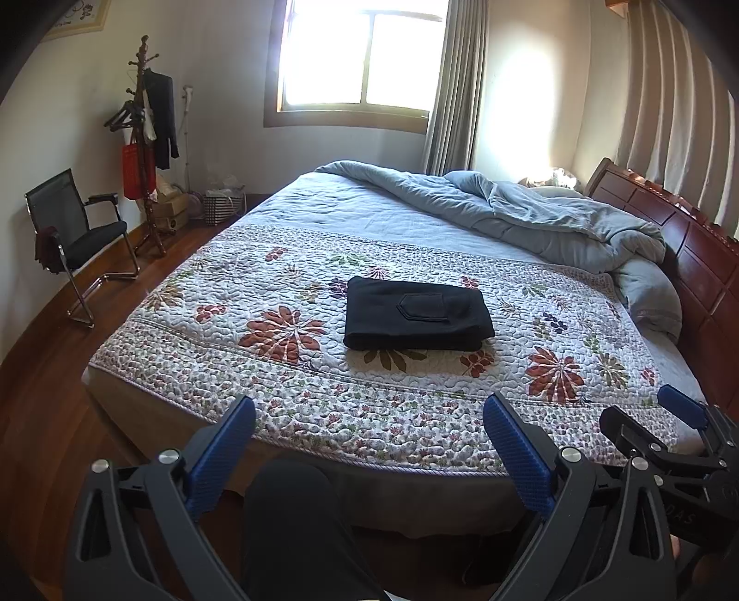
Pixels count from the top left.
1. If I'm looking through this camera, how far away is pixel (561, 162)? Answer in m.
1.795 m
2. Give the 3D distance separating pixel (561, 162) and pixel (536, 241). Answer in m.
1.614 m
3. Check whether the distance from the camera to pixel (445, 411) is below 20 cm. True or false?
False
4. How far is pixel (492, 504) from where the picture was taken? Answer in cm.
42.0 cm
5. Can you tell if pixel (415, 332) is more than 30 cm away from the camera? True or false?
True
